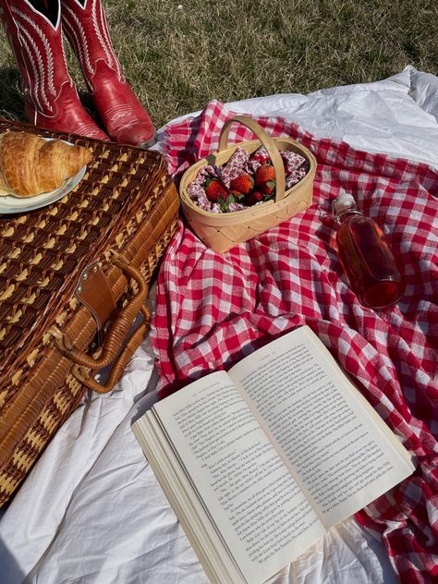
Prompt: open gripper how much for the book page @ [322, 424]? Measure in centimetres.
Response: 11.1 cm

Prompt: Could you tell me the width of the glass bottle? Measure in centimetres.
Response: 6.5 cm

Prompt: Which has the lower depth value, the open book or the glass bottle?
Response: the open book

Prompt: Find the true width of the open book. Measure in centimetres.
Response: 24.9 cm

